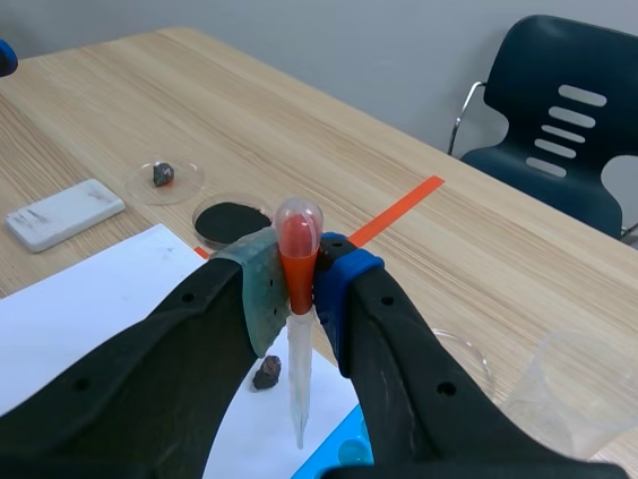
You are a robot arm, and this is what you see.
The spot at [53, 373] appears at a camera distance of 36.9 cm.
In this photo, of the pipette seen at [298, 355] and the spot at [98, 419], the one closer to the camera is the spot at [98, 419].
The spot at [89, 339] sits 39.4 cm from the camera.
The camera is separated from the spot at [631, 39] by 92.1 cm.
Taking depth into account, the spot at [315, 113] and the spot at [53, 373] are 50.5 cm apart.
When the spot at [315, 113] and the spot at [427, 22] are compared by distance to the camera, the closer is the spot at [315, 113].
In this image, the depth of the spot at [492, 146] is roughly 121.1 cm.
